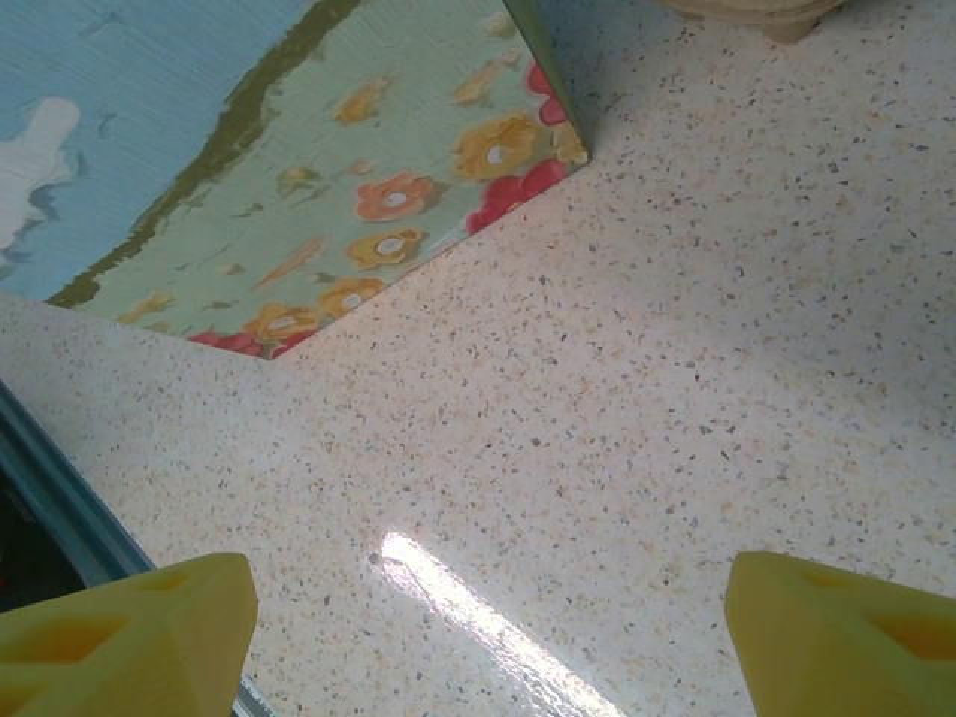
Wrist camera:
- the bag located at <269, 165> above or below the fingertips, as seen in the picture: above
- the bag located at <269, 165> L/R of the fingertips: left
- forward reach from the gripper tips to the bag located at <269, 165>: 14.6 centimetres
